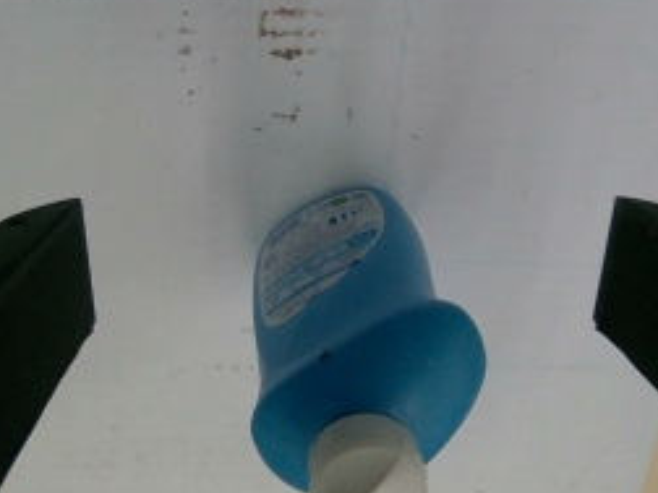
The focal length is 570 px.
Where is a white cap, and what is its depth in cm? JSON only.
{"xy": [366, 468], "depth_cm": 15.0}
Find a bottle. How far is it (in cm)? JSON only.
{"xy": [372, 350], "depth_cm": 17.6}
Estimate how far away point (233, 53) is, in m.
0.306
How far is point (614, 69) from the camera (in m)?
0.312
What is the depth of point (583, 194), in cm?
33.3
